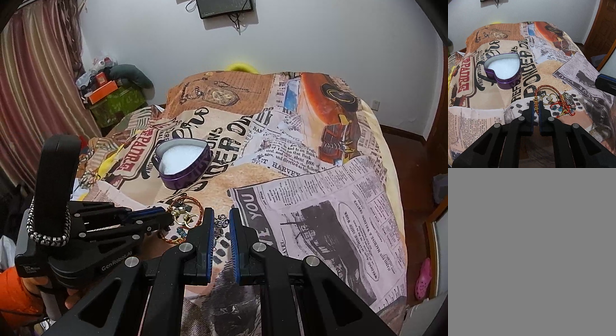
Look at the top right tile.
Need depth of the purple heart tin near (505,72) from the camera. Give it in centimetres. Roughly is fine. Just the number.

18

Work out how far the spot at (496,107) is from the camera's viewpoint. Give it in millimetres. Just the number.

143

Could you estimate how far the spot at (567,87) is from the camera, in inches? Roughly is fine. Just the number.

6

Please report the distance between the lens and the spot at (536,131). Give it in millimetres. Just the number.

97

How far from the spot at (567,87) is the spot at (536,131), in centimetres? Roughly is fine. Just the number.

11

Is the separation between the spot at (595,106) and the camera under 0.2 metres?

Yes

